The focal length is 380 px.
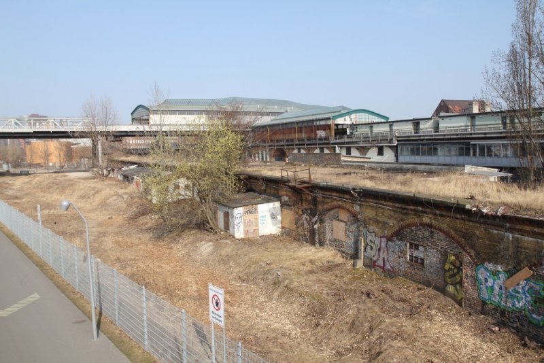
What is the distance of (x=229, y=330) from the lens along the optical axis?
38.0 feet

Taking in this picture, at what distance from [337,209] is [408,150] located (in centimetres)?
2315

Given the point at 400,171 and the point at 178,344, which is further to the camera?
the point at 400,171

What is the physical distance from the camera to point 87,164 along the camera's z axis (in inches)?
3118

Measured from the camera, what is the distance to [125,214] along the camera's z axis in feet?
103

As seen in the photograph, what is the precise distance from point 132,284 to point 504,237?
34.3ft

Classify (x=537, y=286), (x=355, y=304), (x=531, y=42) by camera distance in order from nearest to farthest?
1. (x=537, y=286)
2. (x=355, y=304)
3. (x=531, y=42)

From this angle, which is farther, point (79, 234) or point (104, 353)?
point (79, 234)

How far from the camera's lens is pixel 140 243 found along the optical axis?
73.6 ft

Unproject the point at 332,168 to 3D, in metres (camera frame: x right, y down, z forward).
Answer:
(4.50, -0.94, 28.67)

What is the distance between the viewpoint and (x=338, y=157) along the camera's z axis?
3144cm

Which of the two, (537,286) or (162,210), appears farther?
(162,210)

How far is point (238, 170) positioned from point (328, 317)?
15.5 m

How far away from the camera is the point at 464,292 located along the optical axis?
12.1 meters

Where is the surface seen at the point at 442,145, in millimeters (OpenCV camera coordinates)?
(15310, -3270, 34438)

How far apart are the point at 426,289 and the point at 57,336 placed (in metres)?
11.4

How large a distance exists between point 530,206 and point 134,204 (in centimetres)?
2915

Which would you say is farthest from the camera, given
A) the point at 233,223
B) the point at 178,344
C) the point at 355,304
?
the point at 233,223

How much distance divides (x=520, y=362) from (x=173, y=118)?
6503cm

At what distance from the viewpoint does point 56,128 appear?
173ft

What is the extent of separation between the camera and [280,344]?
10.6m

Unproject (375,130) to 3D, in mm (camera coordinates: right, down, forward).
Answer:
(12323, -6020, 45531)

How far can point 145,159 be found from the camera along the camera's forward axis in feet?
163
